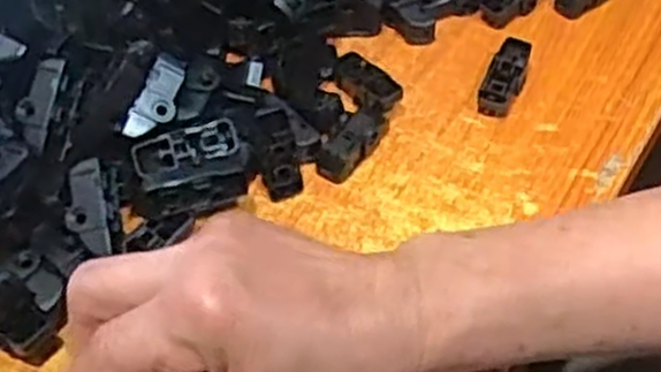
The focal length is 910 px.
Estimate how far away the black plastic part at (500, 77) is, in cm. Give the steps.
Endpoints: (522, 39), (487, 116)
True size ≈ 4.6 cm
Apparent size = √((522 − 487)² + (116 − 39)²) = 85 px
Distance from the camera = focal length × true size ÷ apparent size = 910 × 4.6 ÷ 85 = 49.2 cm
